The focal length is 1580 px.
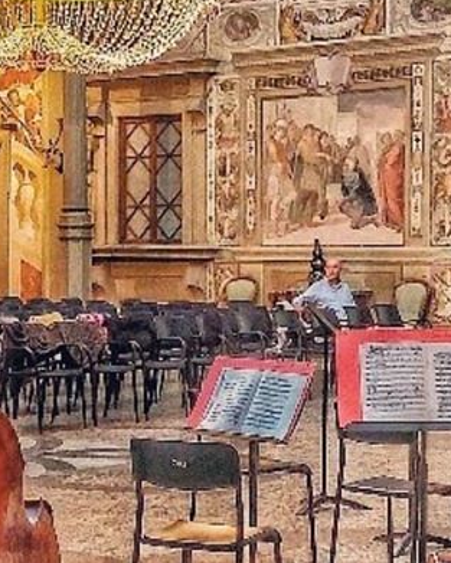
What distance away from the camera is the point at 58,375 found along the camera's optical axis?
11.8 metres

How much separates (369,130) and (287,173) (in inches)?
47.2

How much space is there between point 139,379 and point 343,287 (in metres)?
2.22

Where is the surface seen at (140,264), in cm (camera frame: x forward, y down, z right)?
(2013, -21, -108)

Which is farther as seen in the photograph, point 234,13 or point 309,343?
point 234,13

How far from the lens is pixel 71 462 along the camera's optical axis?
958cm

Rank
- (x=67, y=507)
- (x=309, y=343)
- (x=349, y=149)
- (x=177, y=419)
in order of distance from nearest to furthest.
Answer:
1. (x=67, y=507)
2. (x=177, y=419)
3. (x=309, y=343)
4. (x=349, y=149)

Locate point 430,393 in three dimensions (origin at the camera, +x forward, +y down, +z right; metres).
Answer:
(5.16, 0.37, 0.67)

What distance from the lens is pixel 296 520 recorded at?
25.0ft

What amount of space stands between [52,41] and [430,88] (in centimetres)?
597

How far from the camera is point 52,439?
1071 cm

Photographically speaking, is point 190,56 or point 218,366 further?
point 190,56

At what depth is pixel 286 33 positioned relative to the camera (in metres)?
18.8

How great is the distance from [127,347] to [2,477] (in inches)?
349

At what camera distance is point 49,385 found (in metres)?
14.8

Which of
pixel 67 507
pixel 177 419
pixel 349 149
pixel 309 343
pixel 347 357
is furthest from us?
pixel 349 149

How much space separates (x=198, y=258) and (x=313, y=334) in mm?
4932

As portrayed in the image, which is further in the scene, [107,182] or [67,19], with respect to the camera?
[107,182]

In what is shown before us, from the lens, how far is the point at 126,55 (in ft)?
42.1

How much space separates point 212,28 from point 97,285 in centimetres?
357

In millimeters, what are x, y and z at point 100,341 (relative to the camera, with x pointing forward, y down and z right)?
(12322, 471, -975)

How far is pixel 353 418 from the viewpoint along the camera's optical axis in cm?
511

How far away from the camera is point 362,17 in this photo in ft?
59.8
